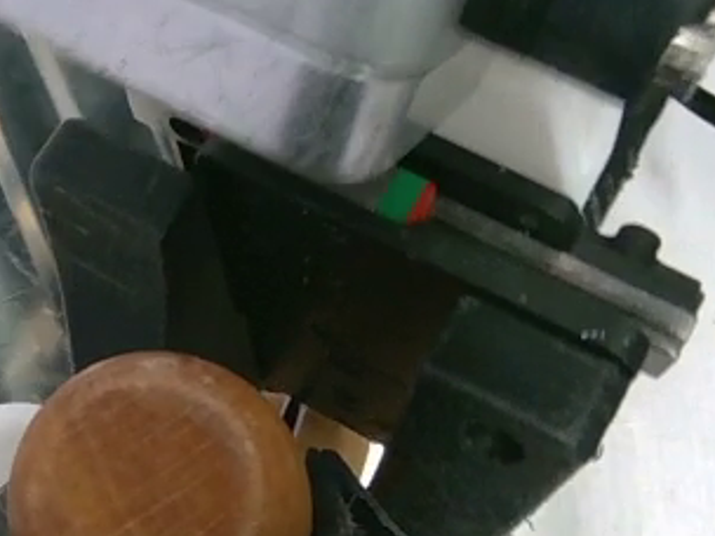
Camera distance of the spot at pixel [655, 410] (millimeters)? 315
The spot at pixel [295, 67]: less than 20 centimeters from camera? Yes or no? Yes
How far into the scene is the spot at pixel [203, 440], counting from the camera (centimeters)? 10.3
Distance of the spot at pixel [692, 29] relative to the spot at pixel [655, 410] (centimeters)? 25.2
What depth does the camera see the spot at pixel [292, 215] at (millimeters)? 127
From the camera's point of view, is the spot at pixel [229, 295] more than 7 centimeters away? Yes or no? Yes
